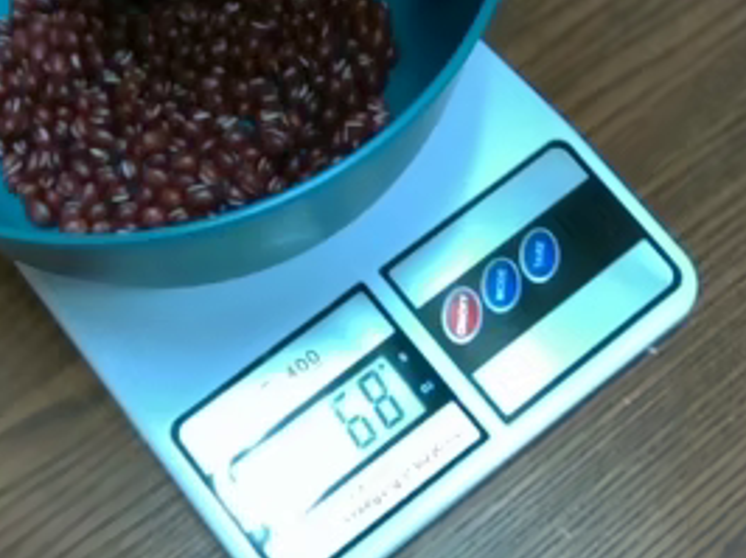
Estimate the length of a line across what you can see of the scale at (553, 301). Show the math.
True size ≈ 15.2 cm
Edges: (155, 453), (584, 141)
Size in the image = √((584 - 155)² + (453 - 141)²) = 530 px
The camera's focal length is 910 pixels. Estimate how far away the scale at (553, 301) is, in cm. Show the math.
Depth = focal length · true size / size in the image = 910 · 15.2 / 530 = 26.1 cm
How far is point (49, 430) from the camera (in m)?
0.270
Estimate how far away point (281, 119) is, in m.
0.246
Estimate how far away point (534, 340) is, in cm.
25.3
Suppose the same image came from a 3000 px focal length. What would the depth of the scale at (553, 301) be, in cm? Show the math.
Depth = focal length · true size / size in the image = 3000 · 15.2 / 530 = 86.0 cm
